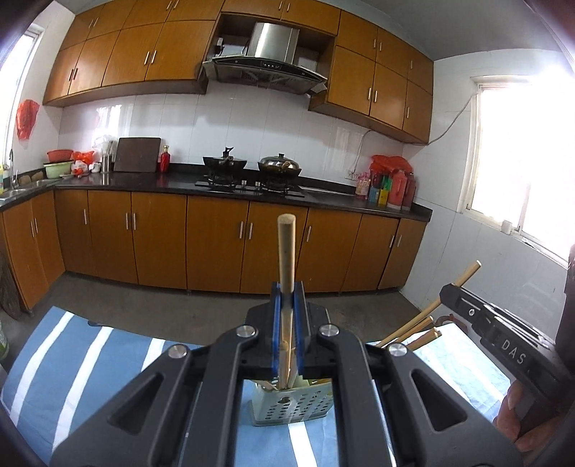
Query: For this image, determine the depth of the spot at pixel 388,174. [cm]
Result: That's 186.0 cm.
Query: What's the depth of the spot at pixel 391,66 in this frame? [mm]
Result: The depth is 1340 mm.
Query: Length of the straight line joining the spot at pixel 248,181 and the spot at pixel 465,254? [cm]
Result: It comes to 175.9 cm.
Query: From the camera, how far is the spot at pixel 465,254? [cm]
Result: The camera is 131.0 cm from the spot at pixel 465,254.
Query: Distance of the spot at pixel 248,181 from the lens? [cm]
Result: 149.1 cm from the camera.
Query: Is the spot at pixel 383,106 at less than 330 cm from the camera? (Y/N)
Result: Y.
